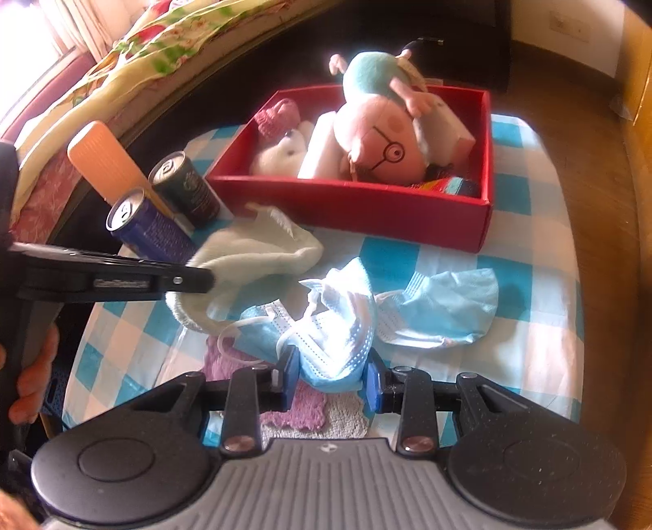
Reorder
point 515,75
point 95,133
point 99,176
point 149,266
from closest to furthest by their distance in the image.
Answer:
point 149,266, point 95,133, point 99,176, point 515,75

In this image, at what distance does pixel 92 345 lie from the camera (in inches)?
12.42

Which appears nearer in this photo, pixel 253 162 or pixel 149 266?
pixel 149 266

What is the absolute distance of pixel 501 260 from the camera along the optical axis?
0.785 ft

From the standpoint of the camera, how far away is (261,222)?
0.292 m

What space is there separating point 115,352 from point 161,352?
0.276 feet

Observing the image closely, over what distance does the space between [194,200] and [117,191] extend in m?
0.101

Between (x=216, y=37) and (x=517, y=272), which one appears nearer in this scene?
(x=517, y=272)

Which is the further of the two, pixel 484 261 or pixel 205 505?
pixel 484 261

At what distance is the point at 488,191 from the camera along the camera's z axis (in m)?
0.196

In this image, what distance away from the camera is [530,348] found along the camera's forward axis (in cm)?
20.0

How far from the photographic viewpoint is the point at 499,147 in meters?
0.296

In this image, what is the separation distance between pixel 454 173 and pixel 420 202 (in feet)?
0.266

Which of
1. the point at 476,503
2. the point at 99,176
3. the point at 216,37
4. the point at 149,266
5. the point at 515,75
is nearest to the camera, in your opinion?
the point at 476,503

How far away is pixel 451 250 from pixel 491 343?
3.59 inches

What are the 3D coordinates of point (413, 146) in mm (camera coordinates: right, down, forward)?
(80, -129, 257)

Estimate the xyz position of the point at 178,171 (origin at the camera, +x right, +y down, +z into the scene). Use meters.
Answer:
(-0.162, -0.121, 0.282)

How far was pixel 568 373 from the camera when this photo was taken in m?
0.181

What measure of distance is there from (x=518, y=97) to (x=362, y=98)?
0.872 m

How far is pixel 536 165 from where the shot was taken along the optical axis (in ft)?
0.890

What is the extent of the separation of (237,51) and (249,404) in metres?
0.793

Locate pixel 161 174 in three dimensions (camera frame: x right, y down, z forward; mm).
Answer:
(-189, -123, 289)

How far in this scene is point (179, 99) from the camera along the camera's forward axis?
1.697 feet
